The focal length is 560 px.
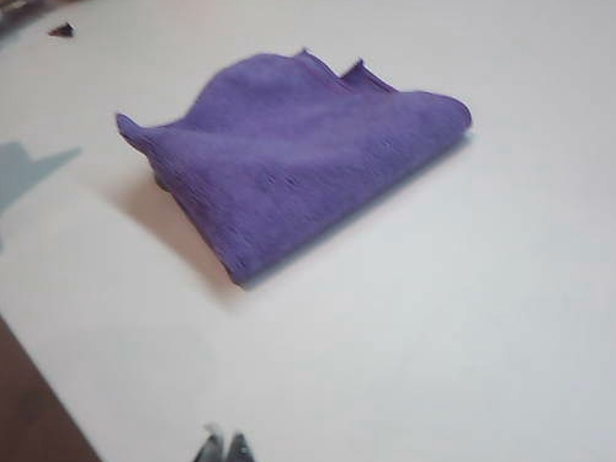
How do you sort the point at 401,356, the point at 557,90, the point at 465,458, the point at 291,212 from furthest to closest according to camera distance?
the point at 557,90 > the point at 291,212 > the point at 401,356 > the point at 465,458

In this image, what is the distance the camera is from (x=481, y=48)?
39.0 cm

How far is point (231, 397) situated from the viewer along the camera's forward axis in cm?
23.3

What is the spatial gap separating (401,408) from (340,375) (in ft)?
0.092

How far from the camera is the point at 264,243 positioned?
27.0cm

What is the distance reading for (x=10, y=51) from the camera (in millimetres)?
667

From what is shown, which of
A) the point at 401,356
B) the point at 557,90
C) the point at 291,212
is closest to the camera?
the point at 401,356

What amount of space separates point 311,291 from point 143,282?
9.5cm

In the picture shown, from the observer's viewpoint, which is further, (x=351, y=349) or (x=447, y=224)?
(x=447, y=224)

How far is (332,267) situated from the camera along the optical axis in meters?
0.274

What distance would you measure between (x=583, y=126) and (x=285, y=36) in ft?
0.902

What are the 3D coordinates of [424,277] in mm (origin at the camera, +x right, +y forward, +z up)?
(52, 256, -21)

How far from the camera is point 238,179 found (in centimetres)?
28.2

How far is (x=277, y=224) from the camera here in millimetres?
273

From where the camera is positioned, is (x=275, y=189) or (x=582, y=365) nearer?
(x=582, y=365)

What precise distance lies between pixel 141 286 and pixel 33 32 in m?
0.554

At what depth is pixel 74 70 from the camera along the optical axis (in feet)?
1.840

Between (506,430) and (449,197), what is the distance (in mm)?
125

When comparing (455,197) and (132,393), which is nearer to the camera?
(132,393)

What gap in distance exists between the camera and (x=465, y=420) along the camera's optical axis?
0.671 feet

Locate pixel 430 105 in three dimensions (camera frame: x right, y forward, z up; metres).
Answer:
(0.066, 0.304, 0.068)

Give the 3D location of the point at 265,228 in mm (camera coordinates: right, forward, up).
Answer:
(-21, 271, 1)

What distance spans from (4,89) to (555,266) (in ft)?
1.843
